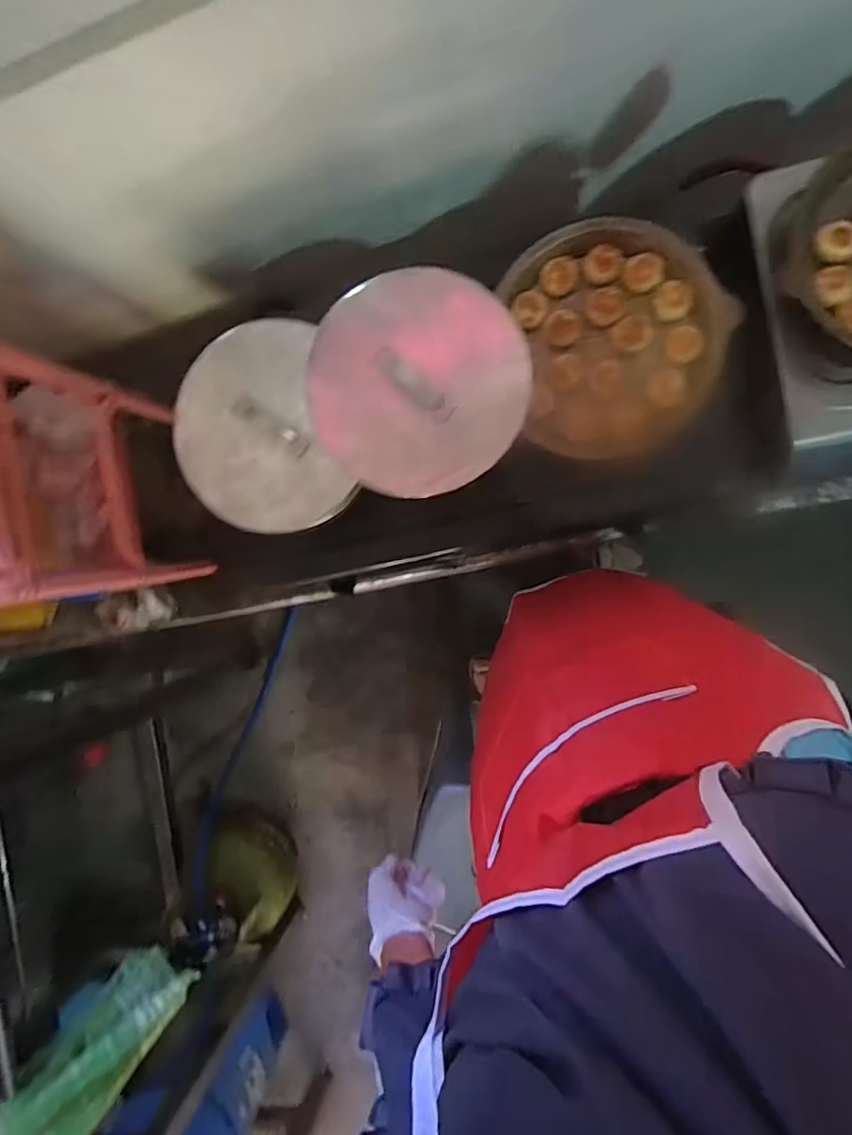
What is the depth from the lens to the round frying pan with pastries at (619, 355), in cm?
65.8
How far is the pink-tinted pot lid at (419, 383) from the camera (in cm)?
63.5
